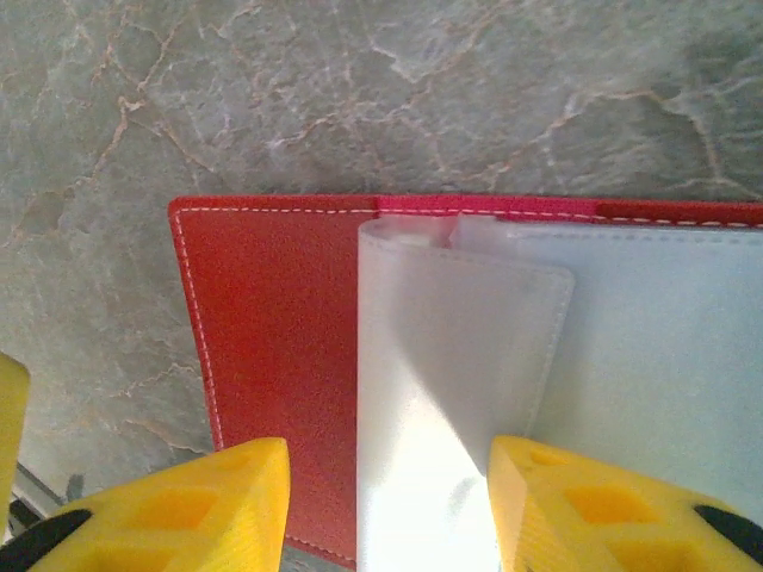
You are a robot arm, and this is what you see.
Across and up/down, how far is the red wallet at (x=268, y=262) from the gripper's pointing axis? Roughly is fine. It's 0.03 m left and 0.03 m up in the gripper's frame.
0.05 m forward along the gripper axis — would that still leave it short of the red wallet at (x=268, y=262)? Nope
